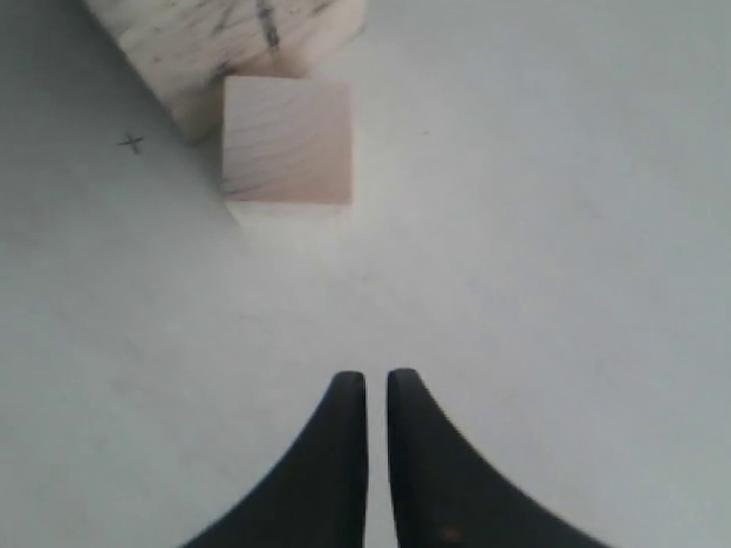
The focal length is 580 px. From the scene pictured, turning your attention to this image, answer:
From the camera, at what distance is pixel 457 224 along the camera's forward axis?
21.2cm

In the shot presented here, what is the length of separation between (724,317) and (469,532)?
19.2cm

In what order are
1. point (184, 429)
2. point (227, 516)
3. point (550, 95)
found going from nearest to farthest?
point (227, 516)
point (184, 429)
point (550, 95)

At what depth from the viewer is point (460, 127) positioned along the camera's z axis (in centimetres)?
21.6

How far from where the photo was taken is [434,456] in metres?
0.085

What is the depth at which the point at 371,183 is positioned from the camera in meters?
0.211

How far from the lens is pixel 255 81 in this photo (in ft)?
0.564

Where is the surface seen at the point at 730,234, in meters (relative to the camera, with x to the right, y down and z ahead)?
(0.137, -0.015, 0.218)

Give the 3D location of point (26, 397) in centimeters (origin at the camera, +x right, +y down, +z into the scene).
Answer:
(-11.3, 4.1, 19.7)

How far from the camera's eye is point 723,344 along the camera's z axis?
8.41 inches

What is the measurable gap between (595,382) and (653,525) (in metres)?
0.052

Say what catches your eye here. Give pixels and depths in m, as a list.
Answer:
- table (557, 230): 0.214 m
- tiny dark cross (132, 143): 0.207 m
- small block (288, 138): 0.171 m

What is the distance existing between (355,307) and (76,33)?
14.2cm

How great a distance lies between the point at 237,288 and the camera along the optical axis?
0.204 m

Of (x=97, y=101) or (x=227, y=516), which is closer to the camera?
(x=227, y=516)

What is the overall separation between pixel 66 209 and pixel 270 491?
165mm

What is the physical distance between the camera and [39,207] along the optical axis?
20.3cm
